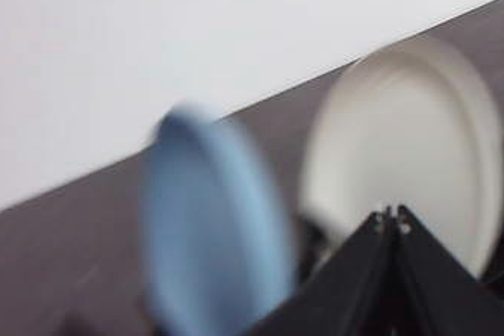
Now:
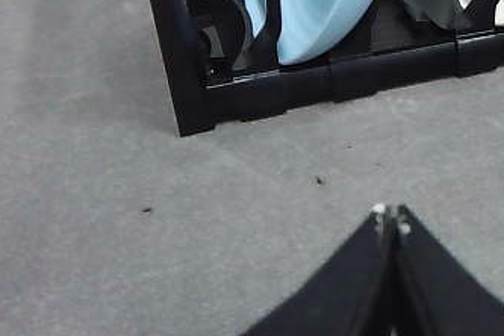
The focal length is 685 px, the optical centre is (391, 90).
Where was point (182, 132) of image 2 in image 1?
out of view
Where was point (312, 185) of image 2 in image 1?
out of view
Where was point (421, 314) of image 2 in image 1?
on the gripper
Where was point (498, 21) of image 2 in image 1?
out of view
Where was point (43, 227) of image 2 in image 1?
out of view
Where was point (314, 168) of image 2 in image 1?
out of view
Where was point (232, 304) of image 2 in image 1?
out of view
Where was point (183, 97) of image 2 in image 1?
out of view
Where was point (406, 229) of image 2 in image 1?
on the gripper
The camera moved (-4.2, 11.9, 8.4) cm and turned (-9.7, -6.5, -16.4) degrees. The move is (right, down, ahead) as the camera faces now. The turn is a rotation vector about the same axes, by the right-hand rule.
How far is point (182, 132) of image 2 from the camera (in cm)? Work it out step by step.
Same point in image 1: out of view, so can't triangulate
Depth ≈ 32.4 cm
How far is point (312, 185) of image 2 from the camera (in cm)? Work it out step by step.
Same point in image 1: out of view, so can't triangulate
Depth ≈ 29.7 cm
